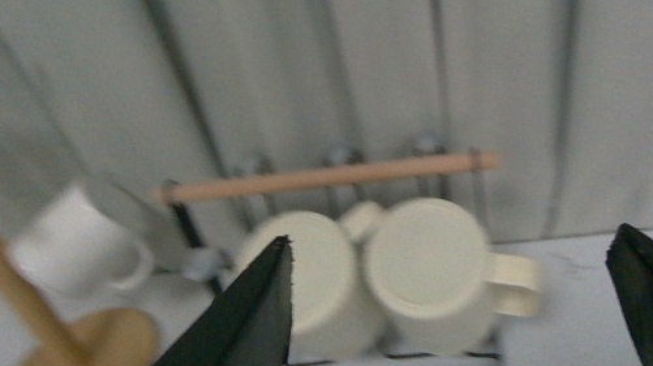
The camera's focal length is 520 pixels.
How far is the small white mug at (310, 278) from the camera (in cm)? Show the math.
Physical size ≈ 9.1 cm
Edge pixels: (308, 211), (313, 354)
Size in the image = √((313 - 308)² + (354 - 211)²) = 143 px
Distance from the camera = focal length × physical size / size in the image = 520 × 9.1 / 143 = 33.1 cm
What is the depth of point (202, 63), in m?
0.398
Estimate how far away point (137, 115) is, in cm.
40.8
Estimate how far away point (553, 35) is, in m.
0.371
